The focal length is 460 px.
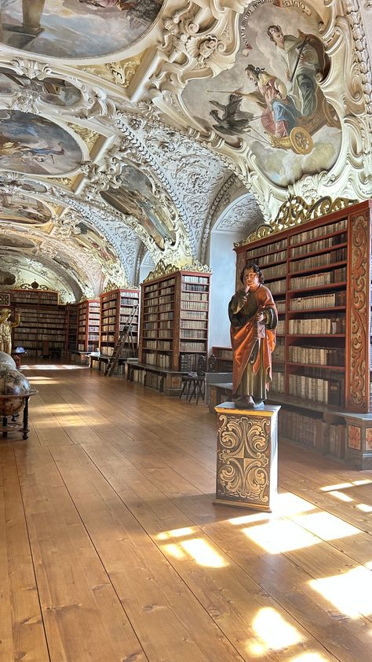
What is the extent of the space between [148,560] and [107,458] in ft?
9.53

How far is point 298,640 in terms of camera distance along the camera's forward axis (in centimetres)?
242

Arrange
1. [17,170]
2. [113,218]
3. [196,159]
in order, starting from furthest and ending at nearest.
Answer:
[113,218] → [17,170] → [196,159]

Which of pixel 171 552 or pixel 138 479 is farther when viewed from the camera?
pixel 138 479

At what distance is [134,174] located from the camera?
1316 cm

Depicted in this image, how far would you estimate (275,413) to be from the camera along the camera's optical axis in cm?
453

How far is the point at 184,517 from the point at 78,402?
7870 millimetres

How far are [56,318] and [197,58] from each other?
88.1ft

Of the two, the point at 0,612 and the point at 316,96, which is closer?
the point at 0,612

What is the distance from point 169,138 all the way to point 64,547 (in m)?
9.90

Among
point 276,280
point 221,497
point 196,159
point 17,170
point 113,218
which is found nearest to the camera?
point 221,497

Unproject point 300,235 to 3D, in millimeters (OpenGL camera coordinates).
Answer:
(2010, 1678, -8125)

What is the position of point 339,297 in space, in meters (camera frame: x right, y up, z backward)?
(2.36, 0.51, -7.09)

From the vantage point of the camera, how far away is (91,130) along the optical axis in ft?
38.4

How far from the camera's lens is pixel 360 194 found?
7.31m

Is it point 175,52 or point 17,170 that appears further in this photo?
point 17,170

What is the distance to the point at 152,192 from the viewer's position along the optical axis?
13289 millimetres

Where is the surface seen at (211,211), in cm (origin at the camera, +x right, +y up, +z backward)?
(74, 347, -1340)

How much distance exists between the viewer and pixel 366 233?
6.50 m

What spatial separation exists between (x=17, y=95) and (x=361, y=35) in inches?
291

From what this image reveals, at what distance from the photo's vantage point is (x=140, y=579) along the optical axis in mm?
3027

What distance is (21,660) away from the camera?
222 cm

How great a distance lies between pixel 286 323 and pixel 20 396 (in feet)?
15.2
